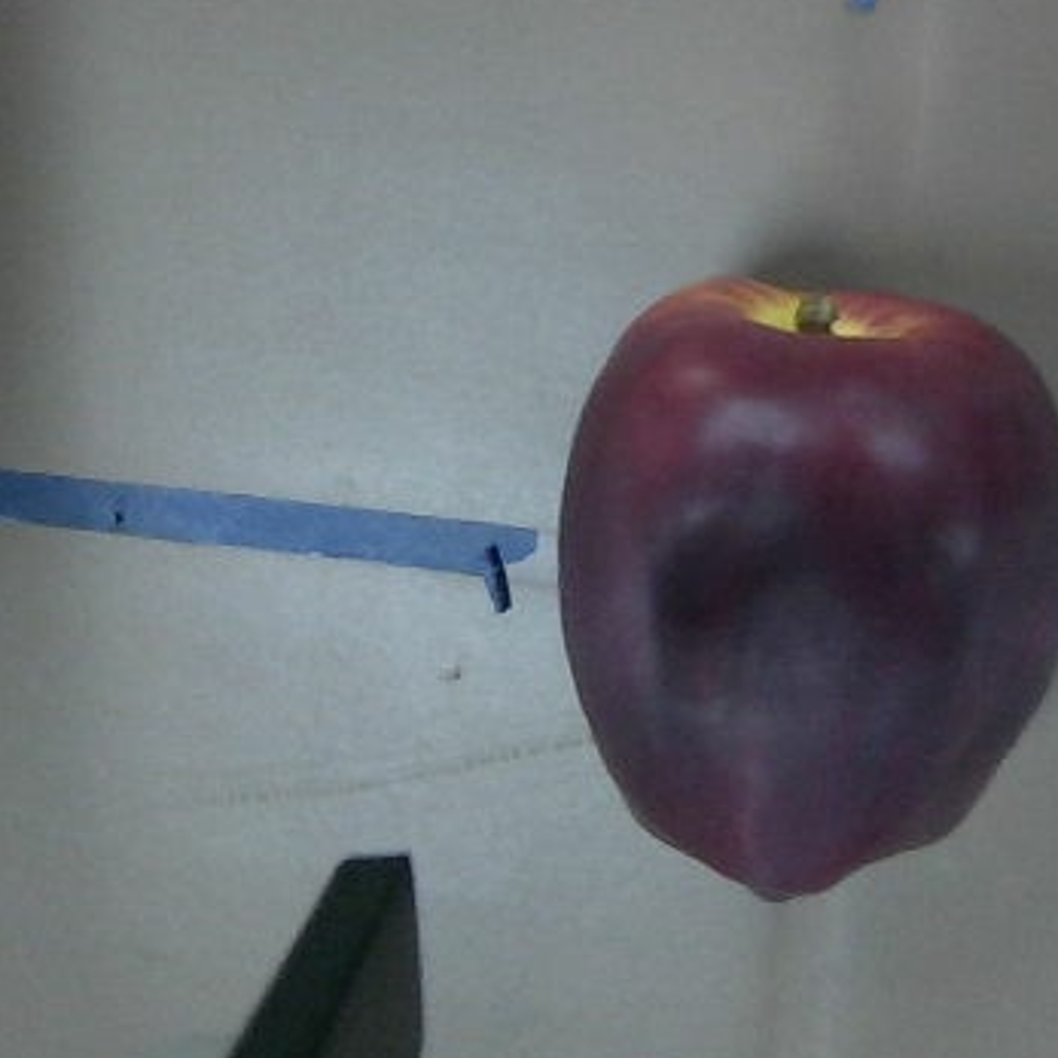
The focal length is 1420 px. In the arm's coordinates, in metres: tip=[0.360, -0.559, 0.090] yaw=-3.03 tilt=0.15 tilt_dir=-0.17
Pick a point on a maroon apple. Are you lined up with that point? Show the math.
Maroon apple: pixel (815, 583)
Spot straight below the gripper: (855, 786)
Error right in the image ≈ -0.004 m
Error up in the image ≈ 0.028 m
Image right, in the arm's axes = (cos(yaw), sin(yaw)) = (cos(-3.03), sin(-3.03)) = (-0.994, -0.111)
Image up, in the arm's axes = (-sin(yaw), cos(yaw)) = (0.111, -0.994)
Move = error right · image right + error up · image up = -0.004 · (-0.994, -0.111) + 0.028 · (0.111, -0.994) = (0.007, -0.027) m
New position = tip + move = (0.360, -0.559) + (0.007, -0.027) = (0.367, -0.586) m
Length of the move = √(0.007² + (-0.027)²) = 0.028 m
Lined up (within 0.02 m)? 0.028 ≥ 0.02, so no
